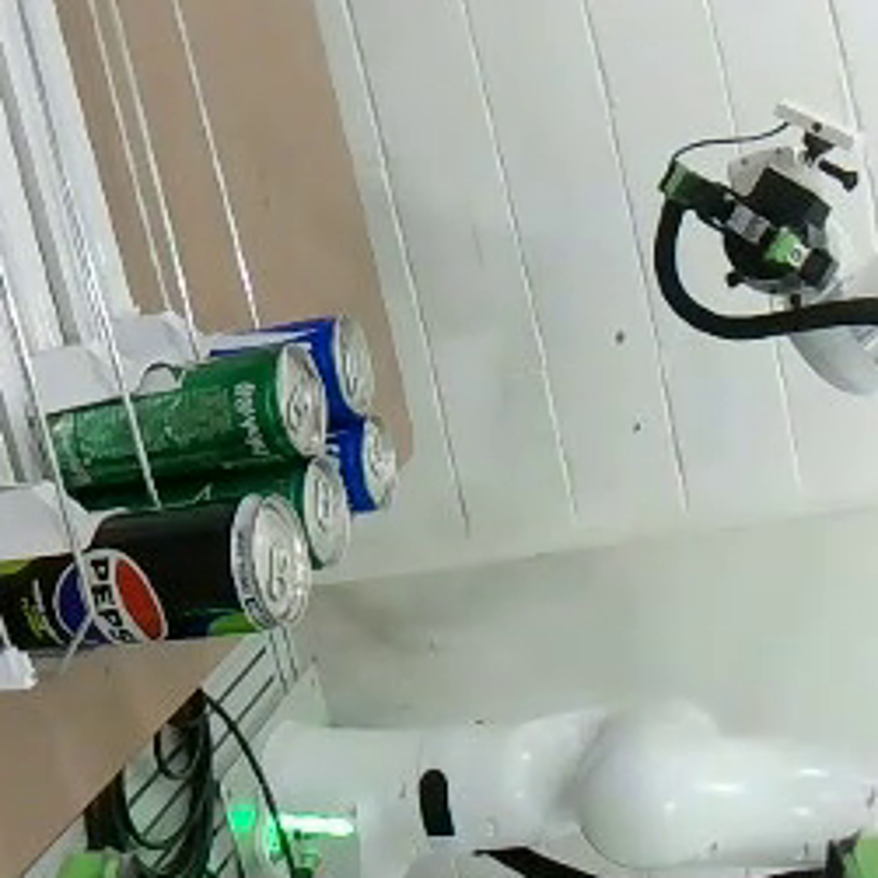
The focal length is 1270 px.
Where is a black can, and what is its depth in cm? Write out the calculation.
Pixel: (222, 568)
Edges: (139, 512), (157, 636)
Apparent span = sqrt((157 - 139)**2 + (636 - 512)**2) = 125 px
Physical span ~ 5.0 cm
Depth = focal length * physical span / apparent span = 1270 * 5.0 / 125 = 50.8 cm
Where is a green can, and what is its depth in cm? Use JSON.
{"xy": [239, 411], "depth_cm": 54.3}
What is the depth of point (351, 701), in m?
2.357
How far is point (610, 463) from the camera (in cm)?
206.4
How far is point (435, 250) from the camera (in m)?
2.082
